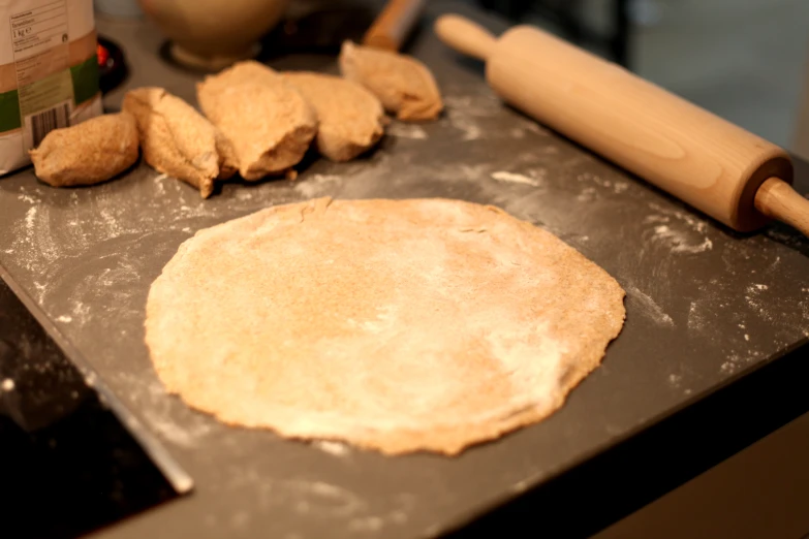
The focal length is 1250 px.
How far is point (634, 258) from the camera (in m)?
0.90
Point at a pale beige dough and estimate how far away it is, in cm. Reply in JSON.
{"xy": [381, 322], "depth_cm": 81.4}
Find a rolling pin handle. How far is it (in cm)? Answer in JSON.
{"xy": [465, 36], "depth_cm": 111.9}
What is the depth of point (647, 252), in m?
0.91
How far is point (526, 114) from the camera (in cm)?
107.1
